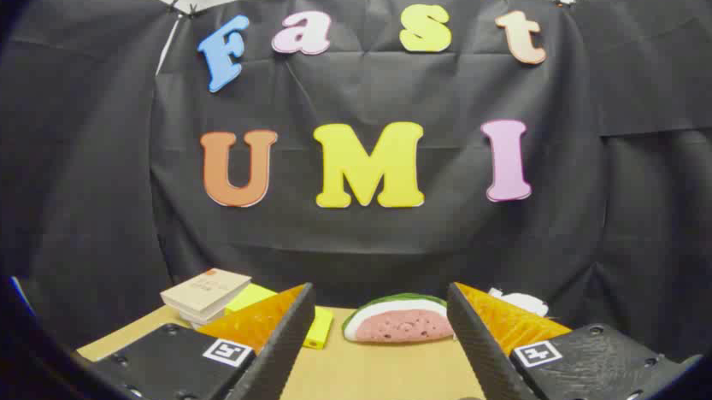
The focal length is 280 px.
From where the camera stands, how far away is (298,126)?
0.906 metres

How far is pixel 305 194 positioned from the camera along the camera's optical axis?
3.011 feet

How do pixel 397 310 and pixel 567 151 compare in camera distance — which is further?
pixel 567 151

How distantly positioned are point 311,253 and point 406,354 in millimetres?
493

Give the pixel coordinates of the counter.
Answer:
(350, 398)

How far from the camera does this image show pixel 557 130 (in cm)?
78.3

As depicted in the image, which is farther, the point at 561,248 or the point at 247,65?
the point at 247,65

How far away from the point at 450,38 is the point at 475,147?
48.5 centimetres

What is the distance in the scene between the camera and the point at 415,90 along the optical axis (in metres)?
0.835

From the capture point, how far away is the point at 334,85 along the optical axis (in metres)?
0.866

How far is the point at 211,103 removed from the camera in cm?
94.7

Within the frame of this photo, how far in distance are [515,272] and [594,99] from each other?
2.772 feet

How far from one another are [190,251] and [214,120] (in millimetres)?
633

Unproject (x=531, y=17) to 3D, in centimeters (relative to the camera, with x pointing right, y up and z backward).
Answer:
(72.8, 87.2, -72.8)

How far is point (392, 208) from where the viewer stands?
882 mm

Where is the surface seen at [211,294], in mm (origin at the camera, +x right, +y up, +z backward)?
(-414, -319, -656)

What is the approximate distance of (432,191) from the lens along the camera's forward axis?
0.863m
